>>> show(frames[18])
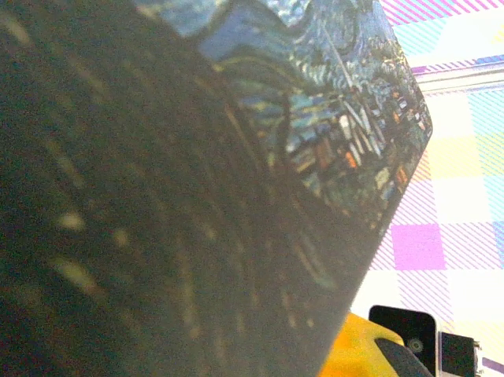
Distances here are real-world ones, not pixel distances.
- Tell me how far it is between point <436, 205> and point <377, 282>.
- 7.6 in
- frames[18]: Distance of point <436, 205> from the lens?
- 23.7 in
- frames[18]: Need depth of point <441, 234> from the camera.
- 23.2 in
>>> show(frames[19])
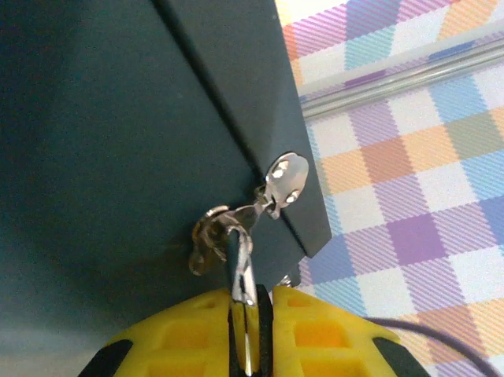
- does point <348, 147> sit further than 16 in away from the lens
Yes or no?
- yes
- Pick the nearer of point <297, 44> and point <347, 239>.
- point <297, 44>
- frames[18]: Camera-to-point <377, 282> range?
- 23.5 in
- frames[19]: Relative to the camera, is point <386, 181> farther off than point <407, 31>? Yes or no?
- yes
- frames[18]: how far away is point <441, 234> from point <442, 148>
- 6.9 in
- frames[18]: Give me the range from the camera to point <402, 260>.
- 23.5 in
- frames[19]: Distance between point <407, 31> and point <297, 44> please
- 8.3 in
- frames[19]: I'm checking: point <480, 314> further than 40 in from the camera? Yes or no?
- no
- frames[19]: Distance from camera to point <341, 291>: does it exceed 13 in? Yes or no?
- yes
